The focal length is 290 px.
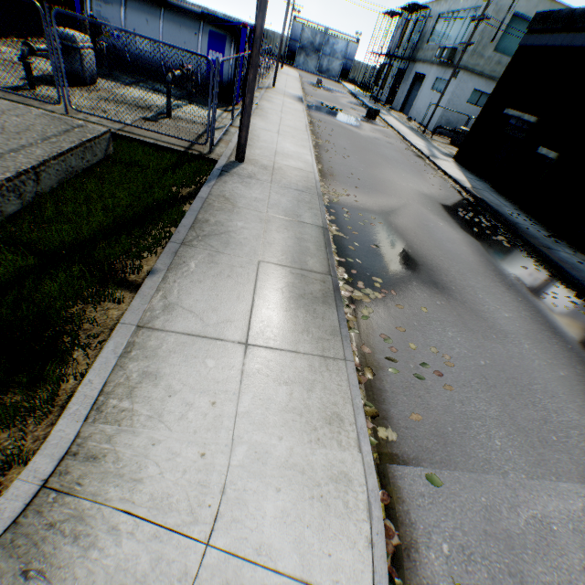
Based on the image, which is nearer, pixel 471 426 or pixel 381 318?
pixel 471 426

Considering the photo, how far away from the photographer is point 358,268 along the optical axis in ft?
20.4

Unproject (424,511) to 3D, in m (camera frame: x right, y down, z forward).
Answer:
(1.35, 2.24, 2.99)

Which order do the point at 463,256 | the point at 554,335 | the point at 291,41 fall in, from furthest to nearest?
1. the point at 291,41
2. the point at 463,256
3. the point at 554,335

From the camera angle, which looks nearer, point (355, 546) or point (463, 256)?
point (355, 546)

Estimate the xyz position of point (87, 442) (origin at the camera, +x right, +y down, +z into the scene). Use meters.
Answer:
(-1.76, 1.29, 2.51)

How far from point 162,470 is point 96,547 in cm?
58

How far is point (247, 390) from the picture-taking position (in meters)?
3.25

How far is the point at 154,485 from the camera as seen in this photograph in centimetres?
241

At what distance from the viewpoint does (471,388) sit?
14.6 feet

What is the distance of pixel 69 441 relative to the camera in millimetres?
2484

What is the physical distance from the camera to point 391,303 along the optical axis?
5.56 meters

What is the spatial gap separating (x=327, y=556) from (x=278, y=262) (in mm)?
3962

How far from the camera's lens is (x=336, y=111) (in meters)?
23.3

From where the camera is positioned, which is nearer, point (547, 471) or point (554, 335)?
point (547, 471)

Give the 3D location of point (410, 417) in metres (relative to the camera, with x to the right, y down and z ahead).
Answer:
(1.52, 1.61, 3.76)

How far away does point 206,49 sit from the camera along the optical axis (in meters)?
12.9

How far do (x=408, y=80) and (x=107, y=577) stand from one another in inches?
1744

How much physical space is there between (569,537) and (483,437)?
3.71 ft

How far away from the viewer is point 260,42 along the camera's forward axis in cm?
680

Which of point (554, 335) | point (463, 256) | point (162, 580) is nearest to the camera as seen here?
point (162, 580)

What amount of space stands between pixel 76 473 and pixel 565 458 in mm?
5687

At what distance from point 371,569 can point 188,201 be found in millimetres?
6546
